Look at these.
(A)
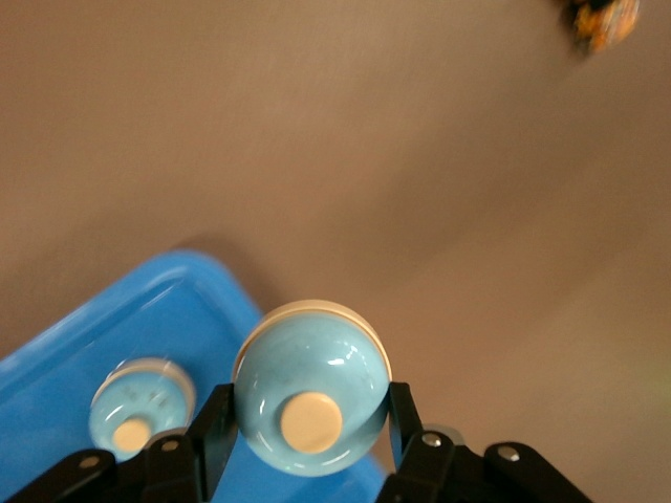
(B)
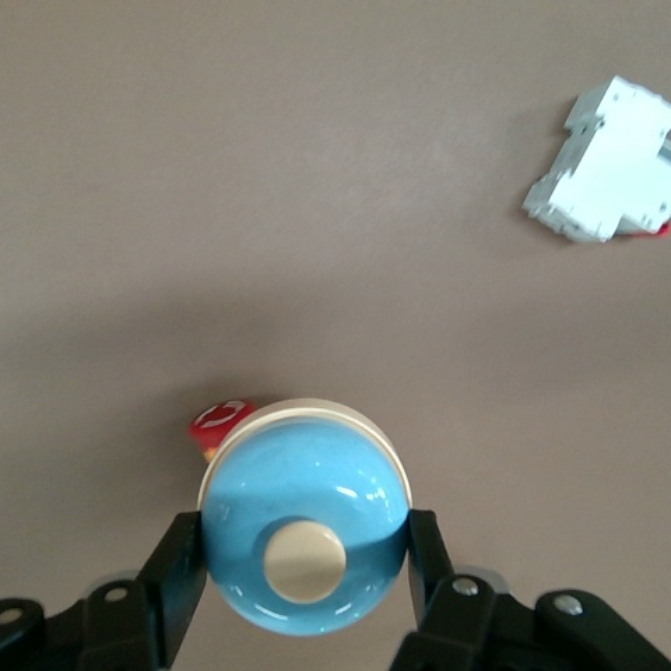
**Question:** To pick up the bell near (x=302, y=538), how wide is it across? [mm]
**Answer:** approximately 54 mm

